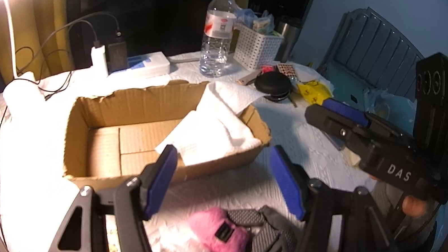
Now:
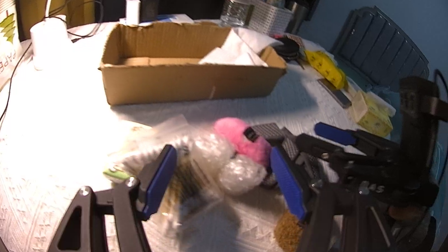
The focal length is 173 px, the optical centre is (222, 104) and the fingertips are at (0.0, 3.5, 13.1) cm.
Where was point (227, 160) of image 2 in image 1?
out of view
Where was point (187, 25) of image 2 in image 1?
[152, 89]
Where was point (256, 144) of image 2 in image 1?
[228, 243]
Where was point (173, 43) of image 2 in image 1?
[141, 109]
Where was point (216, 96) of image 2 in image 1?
[190, 177]
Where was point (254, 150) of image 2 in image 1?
[226, 249]
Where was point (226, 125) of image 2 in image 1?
[198, 224]
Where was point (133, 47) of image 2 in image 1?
[100, 118]
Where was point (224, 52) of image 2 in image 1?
[199, 115]
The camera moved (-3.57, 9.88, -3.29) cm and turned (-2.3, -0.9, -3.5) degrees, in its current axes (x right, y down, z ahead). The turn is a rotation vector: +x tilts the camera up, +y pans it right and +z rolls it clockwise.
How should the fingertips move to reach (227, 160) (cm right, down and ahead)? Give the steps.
In image 1: out of view, so can't triangulate
Depth by eye ≈ 14.5 cm
Right of the camera ≈ 0.5 cm
Down from the camera ≈ 4.9 cm
Offset = (right, down, depth) - fingertips = (0.5, 4.9, 14.5) - (0.0, 3.5, 13.1) = (0.5, 1.4, 1.4) cm
Between the fingers? maybe
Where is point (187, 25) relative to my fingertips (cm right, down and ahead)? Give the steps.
In image 1: (152, 89)
Lens distortion: too large to triangulate
Depth by eye ≈ 27.4 cm
Right of the camera ≈ -6.0 cm
Down from the camera ≈ -13.7 cm
Offset = (right, down, depth) - fingertips = (-6.0, -13.7, 27.4) - (0.0, 3.5, 13.1) = (-6.0, -17.2, 14.3) cm
Between the fingers? no
